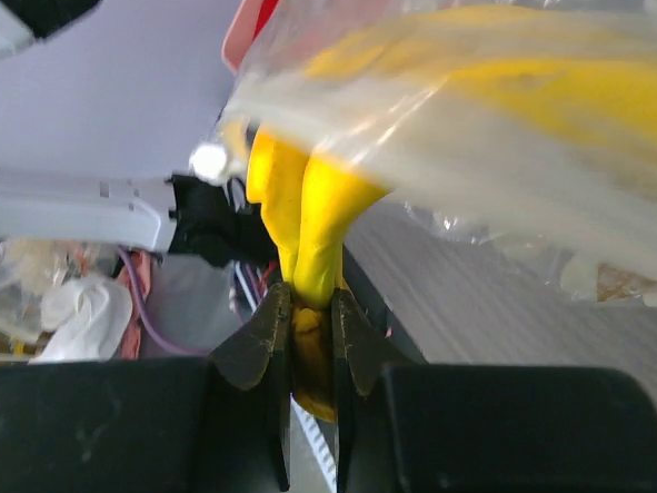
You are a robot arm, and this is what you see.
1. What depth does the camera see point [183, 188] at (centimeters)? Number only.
46.7
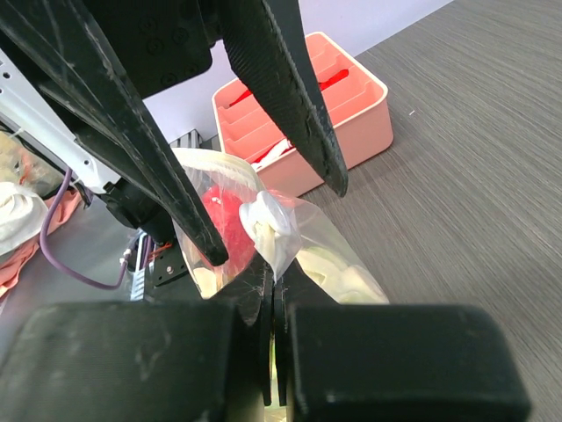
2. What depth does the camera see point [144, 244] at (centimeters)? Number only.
58.5
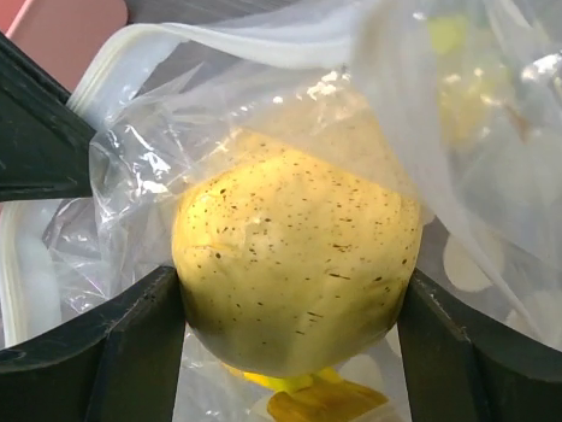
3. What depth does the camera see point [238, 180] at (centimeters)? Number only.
11.8
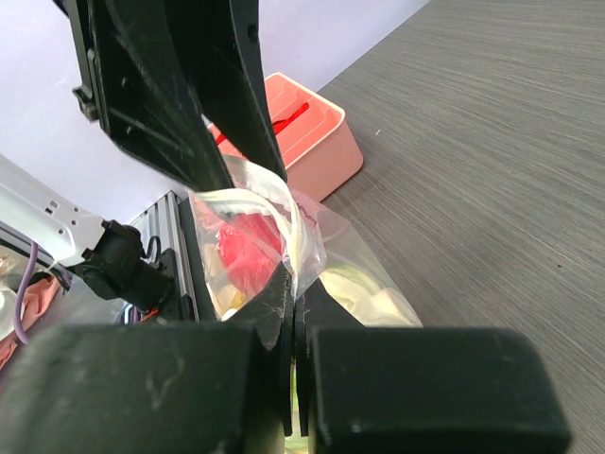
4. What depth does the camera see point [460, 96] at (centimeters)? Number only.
49.3
